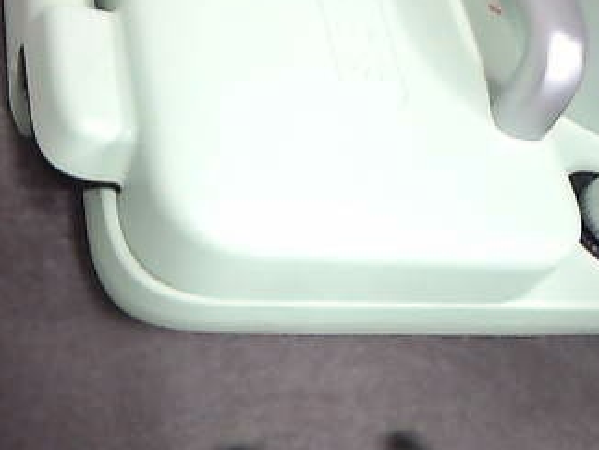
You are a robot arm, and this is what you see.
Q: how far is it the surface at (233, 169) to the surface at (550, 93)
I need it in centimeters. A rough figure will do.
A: 12 centimeters
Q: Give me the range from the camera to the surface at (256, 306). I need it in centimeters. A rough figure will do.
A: 27 centimeters
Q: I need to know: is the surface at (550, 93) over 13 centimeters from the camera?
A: yes
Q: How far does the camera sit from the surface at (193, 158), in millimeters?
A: 243 millimeters
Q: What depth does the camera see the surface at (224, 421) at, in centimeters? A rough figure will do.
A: 30 centimeters
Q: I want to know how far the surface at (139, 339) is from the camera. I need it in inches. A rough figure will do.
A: 12 inches
